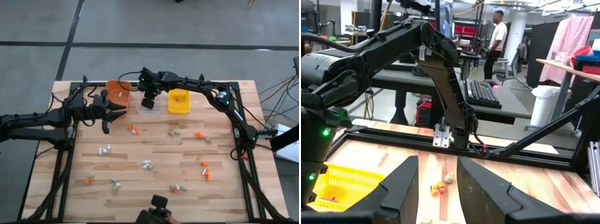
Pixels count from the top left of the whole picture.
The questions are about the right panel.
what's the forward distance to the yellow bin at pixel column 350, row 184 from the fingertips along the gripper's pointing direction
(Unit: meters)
0.329
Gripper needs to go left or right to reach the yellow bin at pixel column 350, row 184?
left
